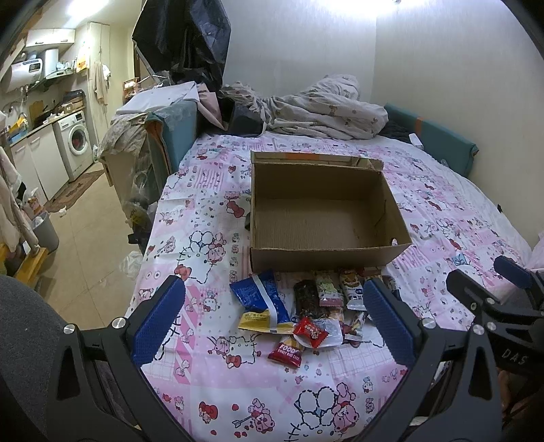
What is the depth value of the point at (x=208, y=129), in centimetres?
102.6

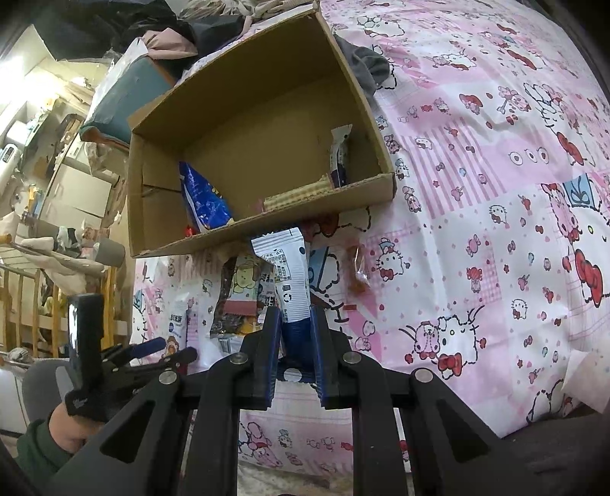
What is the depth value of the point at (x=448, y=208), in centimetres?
17.5

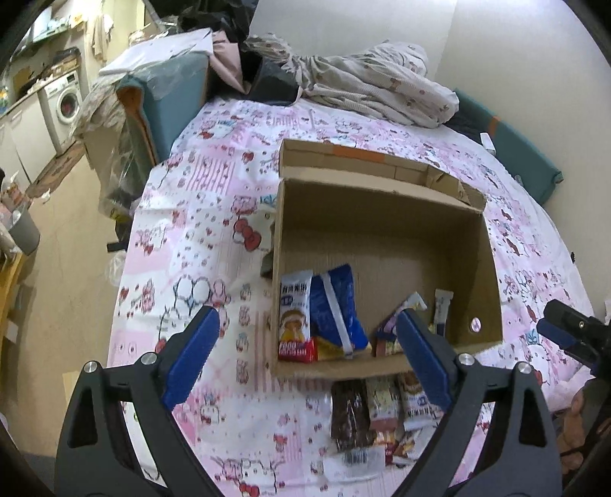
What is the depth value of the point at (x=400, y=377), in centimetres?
23.9

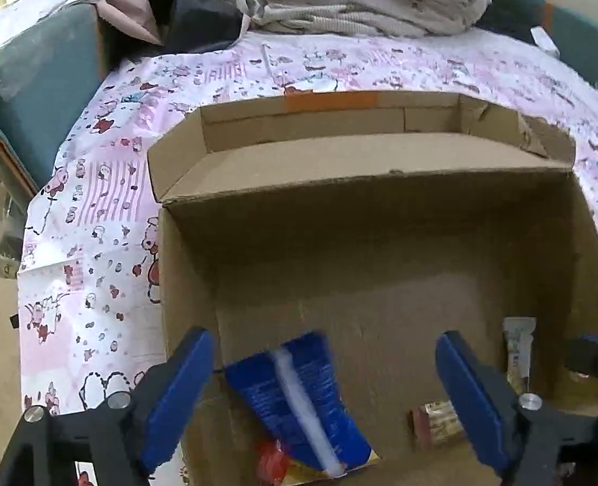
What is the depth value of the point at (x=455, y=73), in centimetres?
55.6

